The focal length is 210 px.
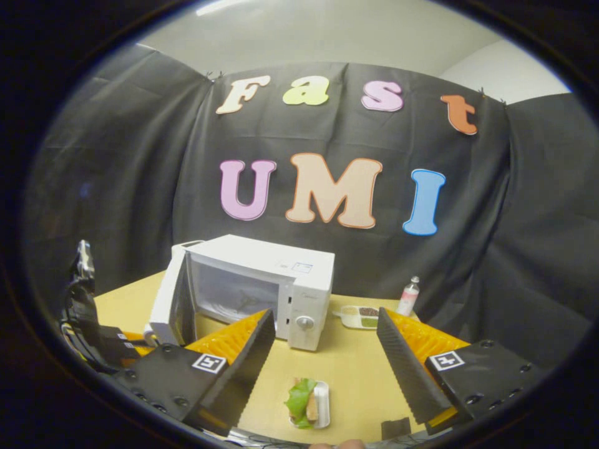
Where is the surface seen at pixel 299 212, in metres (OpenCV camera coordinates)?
(-0.002, -0.056, 0.808)

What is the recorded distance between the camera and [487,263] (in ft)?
1.861

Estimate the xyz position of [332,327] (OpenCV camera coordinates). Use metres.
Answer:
(0.099, 0.390, 0.574)

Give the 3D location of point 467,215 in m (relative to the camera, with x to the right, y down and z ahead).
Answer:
(0.700, -0.048, 0.615)

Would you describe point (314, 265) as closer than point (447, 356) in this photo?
No

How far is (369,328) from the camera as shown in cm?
55.8

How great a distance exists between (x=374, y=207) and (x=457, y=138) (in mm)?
556

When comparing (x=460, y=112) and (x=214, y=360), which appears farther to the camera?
(x=460, y=112)

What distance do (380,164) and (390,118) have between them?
25.1 centimetres

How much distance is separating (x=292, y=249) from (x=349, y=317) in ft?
1.144

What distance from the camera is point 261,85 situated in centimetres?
77.7

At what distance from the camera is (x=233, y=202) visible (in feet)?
2.869

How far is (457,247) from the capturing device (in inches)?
25.95

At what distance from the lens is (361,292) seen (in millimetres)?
793

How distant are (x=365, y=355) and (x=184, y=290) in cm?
54.2

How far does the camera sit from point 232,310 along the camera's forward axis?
21.05 inches

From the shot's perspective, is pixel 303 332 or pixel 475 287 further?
pixel 475 287

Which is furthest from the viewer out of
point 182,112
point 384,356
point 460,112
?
point 182,112

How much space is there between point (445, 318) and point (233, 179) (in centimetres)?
130.9

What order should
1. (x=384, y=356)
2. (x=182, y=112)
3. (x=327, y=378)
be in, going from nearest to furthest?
(x=327, y=378)
(x=384, y=356)
(x=182, y=112)

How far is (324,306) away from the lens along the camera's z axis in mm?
408

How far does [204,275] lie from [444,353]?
0.614 metres

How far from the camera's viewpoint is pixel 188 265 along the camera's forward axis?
1.599 feet
